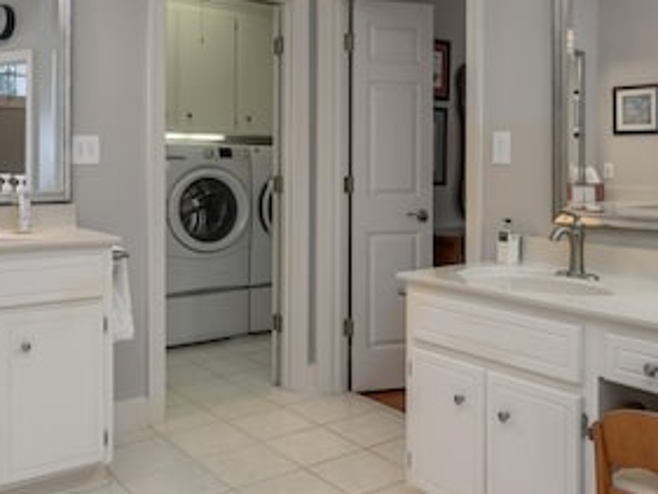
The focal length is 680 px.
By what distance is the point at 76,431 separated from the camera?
8.21ft

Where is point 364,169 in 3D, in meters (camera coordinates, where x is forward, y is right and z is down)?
(3.52, 0.18, -0.41)

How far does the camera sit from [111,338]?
2.57 metres

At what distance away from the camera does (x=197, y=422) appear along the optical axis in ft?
10.8

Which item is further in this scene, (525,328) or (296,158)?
(296,158)

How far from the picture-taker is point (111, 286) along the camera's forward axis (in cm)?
256

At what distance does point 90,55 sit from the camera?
2852 mm

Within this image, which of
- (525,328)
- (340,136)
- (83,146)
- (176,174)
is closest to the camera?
(525,328)

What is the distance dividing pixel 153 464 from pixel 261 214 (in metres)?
2.19

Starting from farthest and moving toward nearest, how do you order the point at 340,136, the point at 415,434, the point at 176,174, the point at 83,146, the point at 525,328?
the point at 176,174
the point at 340,136
the point at 83,146
the point at 415,434
the point at 525,328

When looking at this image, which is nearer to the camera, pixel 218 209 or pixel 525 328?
pixel 525 328

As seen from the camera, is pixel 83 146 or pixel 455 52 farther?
pixel 455 52

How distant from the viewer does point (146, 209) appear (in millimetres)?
3075

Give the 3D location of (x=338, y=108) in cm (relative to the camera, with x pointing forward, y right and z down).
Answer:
(342, 4, -71)

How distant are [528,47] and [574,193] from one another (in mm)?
567

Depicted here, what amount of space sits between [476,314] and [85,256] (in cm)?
138

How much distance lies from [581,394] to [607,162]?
2.71ft

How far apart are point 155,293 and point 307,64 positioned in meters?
1.38

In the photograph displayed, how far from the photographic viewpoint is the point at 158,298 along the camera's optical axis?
318 cm

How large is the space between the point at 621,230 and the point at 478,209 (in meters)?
0.59

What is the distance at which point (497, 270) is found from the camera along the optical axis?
2.49 meters

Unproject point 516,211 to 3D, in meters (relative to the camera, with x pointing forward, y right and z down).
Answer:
(2.62, 0.70, -0.15)

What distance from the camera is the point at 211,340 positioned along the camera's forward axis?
4654 mm
